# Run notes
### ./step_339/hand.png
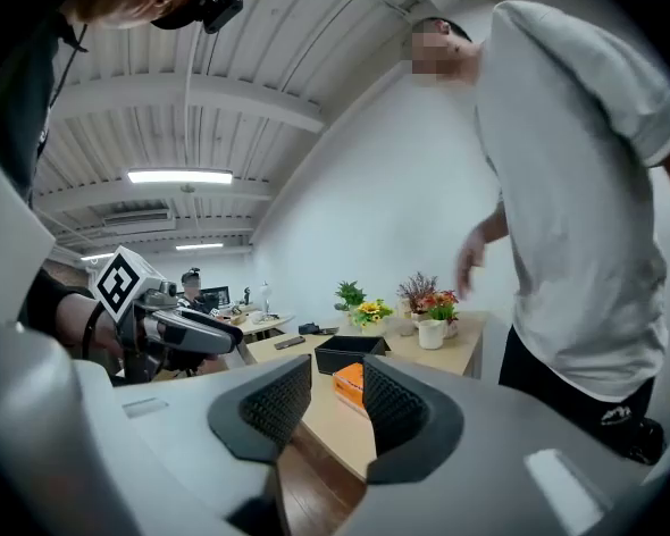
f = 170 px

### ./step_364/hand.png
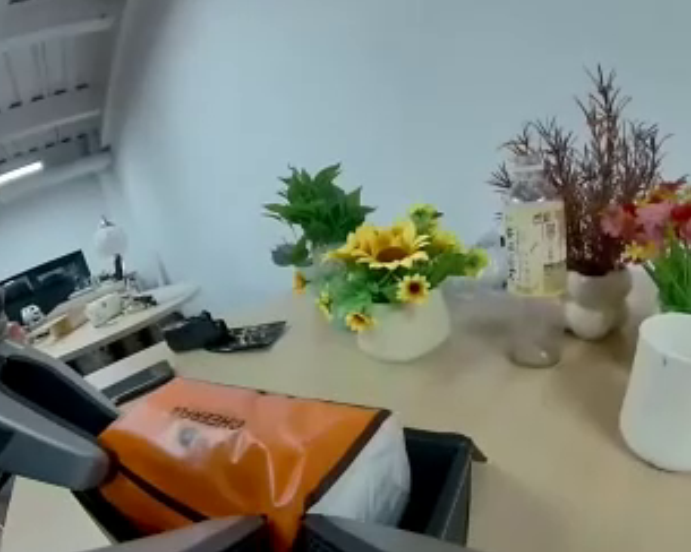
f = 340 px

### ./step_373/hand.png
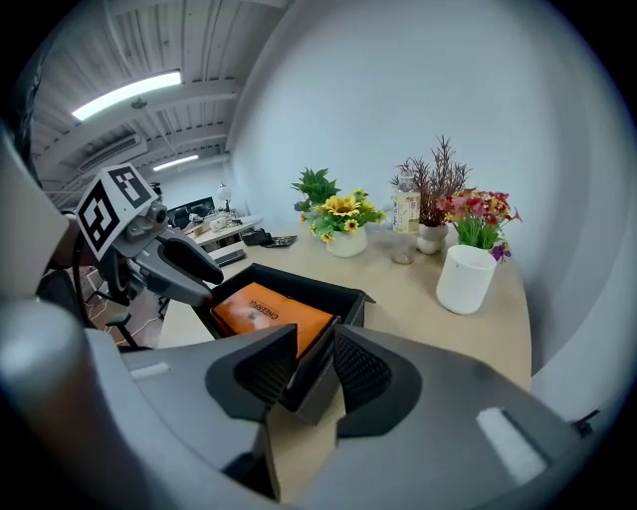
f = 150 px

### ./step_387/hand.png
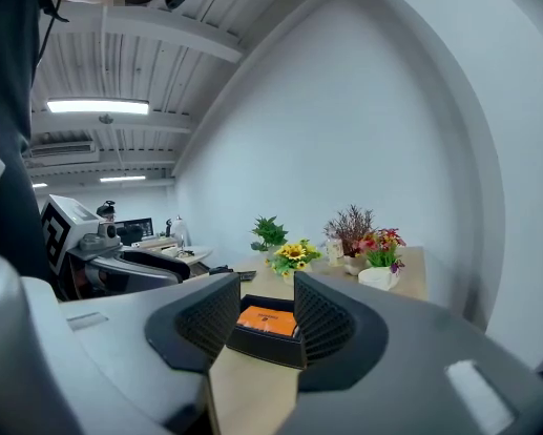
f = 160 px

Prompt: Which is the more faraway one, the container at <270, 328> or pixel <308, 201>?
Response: pixel <308, 201>

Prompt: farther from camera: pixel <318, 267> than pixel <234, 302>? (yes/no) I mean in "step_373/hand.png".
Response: yes

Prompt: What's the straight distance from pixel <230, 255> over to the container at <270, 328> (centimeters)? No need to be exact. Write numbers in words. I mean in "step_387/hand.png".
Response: two hundred thirteen centimetres

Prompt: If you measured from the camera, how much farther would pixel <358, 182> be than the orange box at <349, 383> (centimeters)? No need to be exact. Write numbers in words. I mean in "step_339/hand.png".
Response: one hundred nineteen centimetres

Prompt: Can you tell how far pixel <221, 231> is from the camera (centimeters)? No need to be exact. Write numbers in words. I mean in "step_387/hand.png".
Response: two hundred forty-one centimetres

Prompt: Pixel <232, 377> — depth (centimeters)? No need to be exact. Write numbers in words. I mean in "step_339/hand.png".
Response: six centimetres

